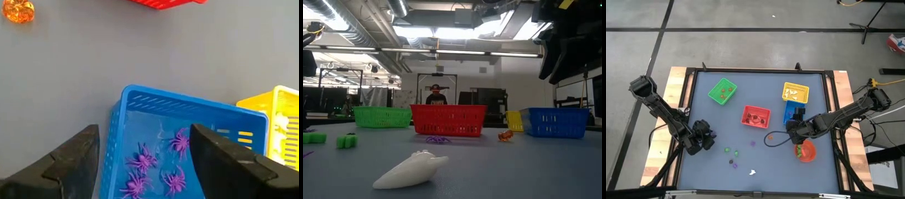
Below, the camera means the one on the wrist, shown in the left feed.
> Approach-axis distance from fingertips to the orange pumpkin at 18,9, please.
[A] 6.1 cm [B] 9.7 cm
[B] 9.7 cm
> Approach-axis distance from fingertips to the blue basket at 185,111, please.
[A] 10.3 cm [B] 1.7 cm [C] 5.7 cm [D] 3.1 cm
[A] 10.3 cm
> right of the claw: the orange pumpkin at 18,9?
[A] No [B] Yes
[A] No
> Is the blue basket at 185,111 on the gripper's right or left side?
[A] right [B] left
[A] right
